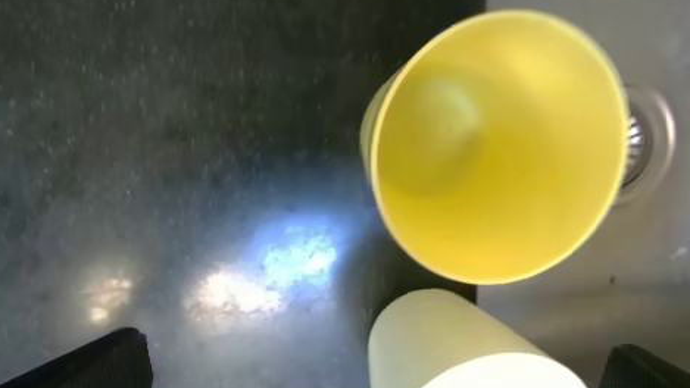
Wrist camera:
point (x=286, y=94) camera depth: 0.206 m
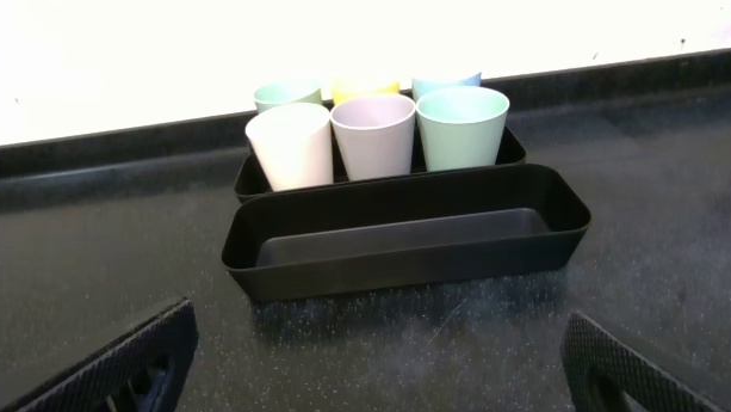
the empty black tray seen at (x=403, y=237) camera depth: 0.338 m
